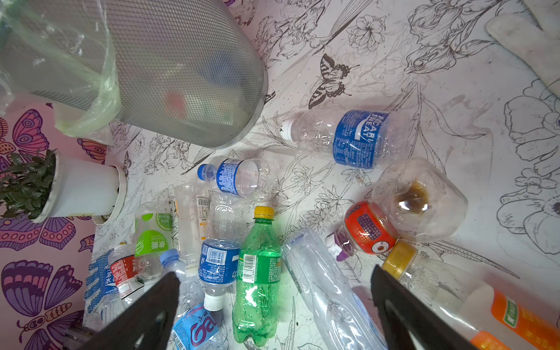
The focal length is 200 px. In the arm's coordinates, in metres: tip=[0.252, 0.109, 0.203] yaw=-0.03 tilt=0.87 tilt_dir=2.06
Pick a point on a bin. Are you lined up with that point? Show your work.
Bin: at (182, 75)
Where the gripper would land if lowered straight down: (347, 251)
Error right in the image ≈ -0.147 m
Error up in the image ≈ 0.190 m
Image right, in the arm's axes = (cos(yaw), sin(yaw)) = (cos(-0.03), sin(-0.03)) = (1.000, -0.030)
Image up, in the arm's axes = (-sin(yaw), cos(yaw)) = (0.030, 1.000)
Move = error right * image right + error up * image up = -0.147 * (1.000, -0.030) + 0.190 * (0.030, 1.000) = (-0.141, 0.194) m
Goal = tip + move = (0.252, 0.109) + (-0.141, 0.194) = (0.111, 0.303) m
Length of the move = sqrt((-0.141)^2 + 0.194^2) = 0.240 m
Lined up (within 0.02 m)? 0.240 >= 0.02, so no
